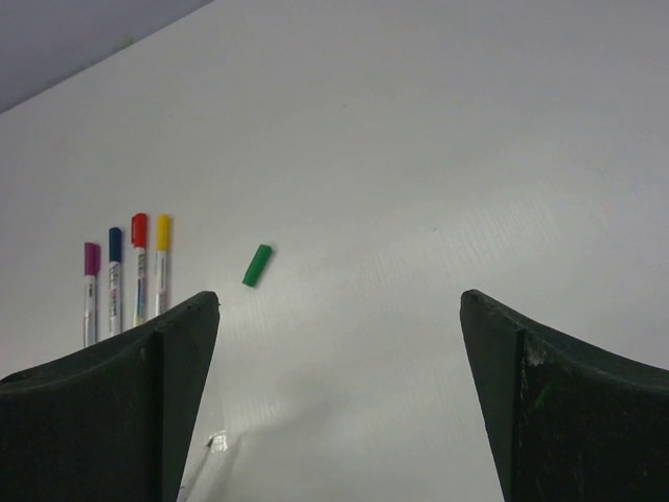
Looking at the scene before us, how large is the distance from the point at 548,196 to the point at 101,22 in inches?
24.31

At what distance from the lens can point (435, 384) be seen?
31.1 centimetres

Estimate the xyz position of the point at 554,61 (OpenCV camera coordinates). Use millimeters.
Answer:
(186, -171, 355)

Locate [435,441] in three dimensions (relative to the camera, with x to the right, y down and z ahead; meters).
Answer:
(0.069, 0.136, 0.299)

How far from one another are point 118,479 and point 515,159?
34.5 centimetres

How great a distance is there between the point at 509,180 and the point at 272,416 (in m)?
0.279

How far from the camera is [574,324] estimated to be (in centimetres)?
29.2

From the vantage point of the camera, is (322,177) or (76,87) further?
(76,87)

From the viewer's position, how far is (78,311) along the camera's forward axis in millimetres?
448

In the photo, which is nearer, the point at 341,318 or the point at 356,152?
the point at 341,318

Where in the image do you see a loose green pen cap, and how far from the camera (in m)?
(257, 265), 0.383 m

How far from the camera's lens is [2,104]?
0.641m

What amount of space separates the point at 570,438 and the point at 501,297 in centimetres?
24.8

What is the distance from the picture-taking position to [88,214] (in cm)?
48.9

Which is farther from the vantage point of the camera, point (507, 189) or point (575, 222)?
point (507, 189)

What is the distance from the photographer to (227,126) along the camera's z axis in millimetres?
458

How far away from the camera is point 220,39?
508mm

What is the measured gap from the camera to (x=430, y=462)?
0.970ft
